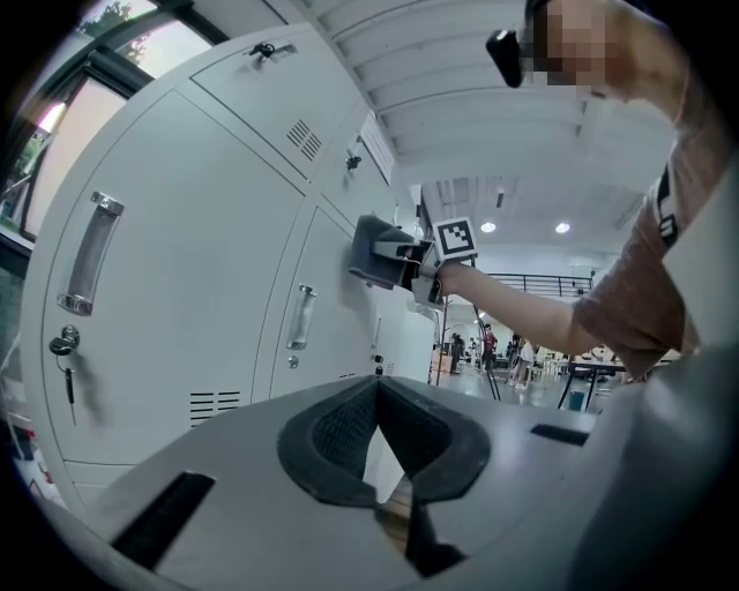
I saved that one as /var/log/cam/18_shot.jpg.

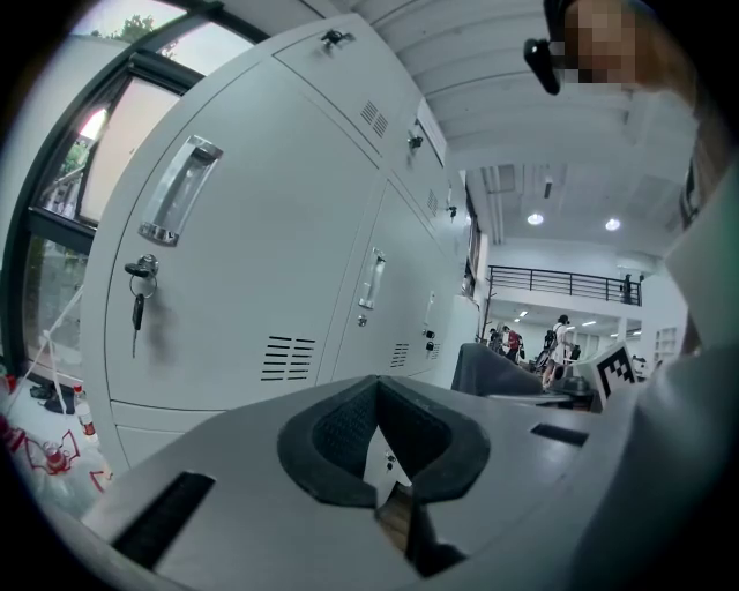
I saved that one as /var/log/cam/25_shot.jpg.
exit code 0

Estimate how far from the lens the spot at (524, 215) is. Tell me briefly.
It's roughly 419.0 centimetres from the lens.
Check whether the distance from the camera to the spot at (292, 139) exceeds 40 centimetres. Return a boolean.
False
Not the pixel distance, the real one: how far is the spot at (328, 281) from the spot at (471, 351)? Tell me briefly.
My estimate is 20.8 centimetres.
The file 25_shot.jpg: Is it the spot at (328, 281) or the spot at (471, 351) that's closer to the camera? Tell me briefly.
That would be the spot at (471, 351).
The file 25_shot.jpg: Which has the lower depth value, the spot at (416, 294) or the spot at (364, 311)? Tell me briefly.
It's the spot at (364, 311).
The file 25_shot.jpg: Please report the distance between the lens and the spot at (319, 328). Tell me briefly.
Estimated at 24.2 centimetres.
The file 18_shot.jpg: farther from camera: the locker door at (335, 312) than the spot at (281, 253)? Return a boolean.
True
